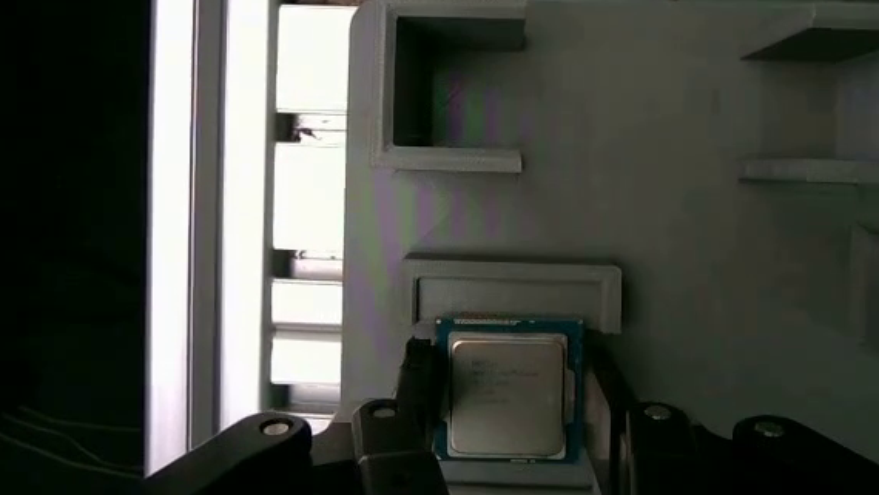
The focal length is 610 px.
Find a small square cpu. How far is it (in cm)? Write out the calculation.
Position in the image: (514, 370)
Edges: (508, 461), (510, 320)
Size in pixels = √((510 - 508)² + (461 - 320)²) = 141 px
Actual size ≈ 3.5 cm
Distance from the camera = focal length · actual size / size in pixels = 610 · 3.5 / 141 = 15.1 cm
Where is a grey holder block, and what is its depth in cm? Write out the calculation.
Position in the image: (440, 287)
Edges: (403, 291), (620, 299)
Size in pixels = √((620 - 403)² + (299 - 291)²) = 217 px
Actual size ≈ 5.7 cm
Distance from the camera = focal length · actual size / size in pixels = 610 · 5.7 / 217 = 16.0 cm
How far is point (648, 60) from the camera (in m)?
0.167
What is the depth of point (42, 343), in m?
1.041
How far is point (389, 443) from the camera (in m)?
0.096
